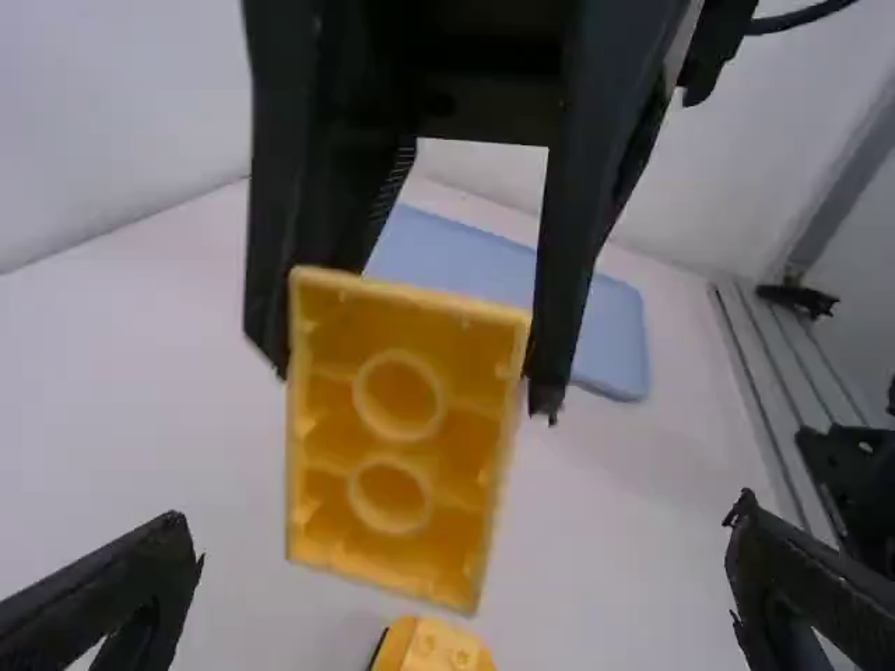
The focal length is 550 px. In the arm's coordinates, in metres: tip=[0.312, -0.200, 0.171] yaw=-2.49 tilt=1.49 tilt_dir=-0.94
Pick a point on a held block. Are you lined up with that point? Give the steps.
Held block: at (397, 435)
Spot straight below the gripper: (462, 539)
Error right in the image ≈ -0.014 m
Error up in the image ≈ -0.002 m
Image right, in the arm's axes = (cos(yaw), sin(yaw)) = (cos(-2.49), sin(-2.49)) = (-0.795, -0.606)
Image up, in the arm's axes = (-sin(yaw), cos(yaw)) = (0.606, -0.795)
Move = error right × image right + error up × image up = -0.014 × (-0.795, -0.606) + (-0.002) × (0.606, -0.795) = (0.010, 0.010) m
Goal = tip + move = (0.312, -0.200) + (0.010, 0.010) = (0.322, -0.190) m
Distance to move = √(0.010² + 0.010²) = 0.014 m
Lined up (within 0.02 m)? 0.014 < 0.02, so yes
